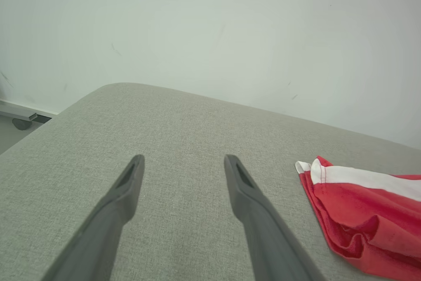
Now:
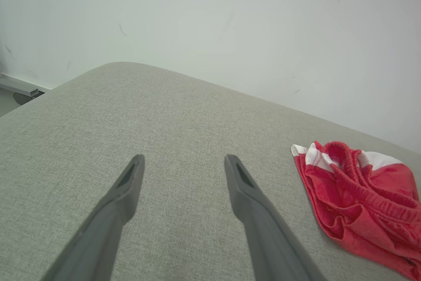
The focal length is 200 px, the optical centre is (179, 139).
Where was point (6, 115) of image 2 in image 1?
[4, 155]
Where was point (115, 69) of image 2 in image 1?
[111, 93]
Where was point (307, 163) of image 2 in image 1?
[313, 181]
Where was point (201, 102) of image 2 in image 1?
[199, 122]
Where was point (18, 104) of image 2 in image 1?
[18, 130]
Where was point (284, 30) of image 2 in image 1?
[277, 37]
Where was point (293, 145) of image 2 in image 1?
[297, 162]
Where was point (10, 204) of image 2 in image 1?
[12, 257]
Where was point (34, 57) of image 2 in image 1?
[31, 82]
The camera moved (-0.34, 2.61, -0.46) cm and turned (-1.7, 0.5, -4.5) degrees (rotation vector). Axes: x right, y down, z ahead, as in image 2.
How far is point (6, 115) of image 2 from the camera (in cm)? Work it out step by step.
Same point in image 1: (4, 155)
Lens distortion: too large to triangulate
Depth ~ 24.8 cm
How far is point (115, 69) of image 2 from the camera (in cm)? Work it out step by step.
Same point in image 1: (111, 93)
Lens distortion: small
Corrected for the turn = (111, 93) rotated by (1.7, -0.5, 4.5) degrees = (113, 81)
Disparity in y = 81 - 69 = 12 px
Pixels from centre = 81 - 139 = -58 px
Depth = (focal length * move down - pixels from centre * move ahead) / disparity = (200 * 2.61 - (-58) * (-0.46)) / 12 = (522 - 26.68) / 12 = 495.32 / 12 = 41.3 cm
